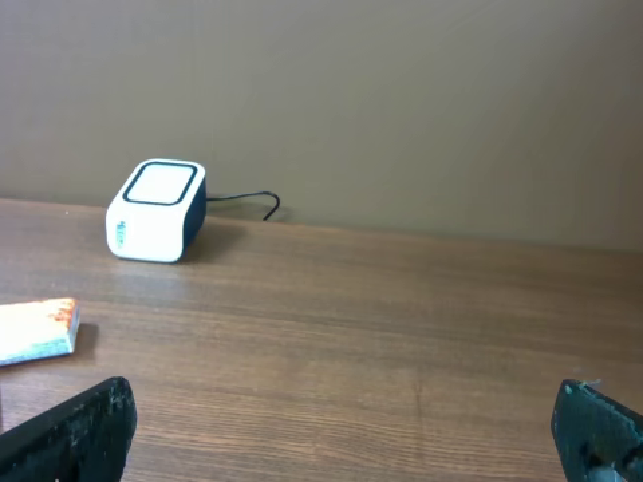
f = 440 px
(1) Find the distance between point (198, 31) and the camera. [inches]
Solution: 21.9 inches
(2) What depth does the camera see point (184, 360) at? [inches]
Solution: 14.5 inches
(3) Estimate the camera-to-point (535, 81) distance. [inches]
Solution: 21.5 inches
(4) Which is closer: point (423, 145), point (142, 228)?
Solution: point (142, 228)
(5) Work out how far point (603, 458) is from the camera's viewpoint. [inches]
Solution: 3.0 inches
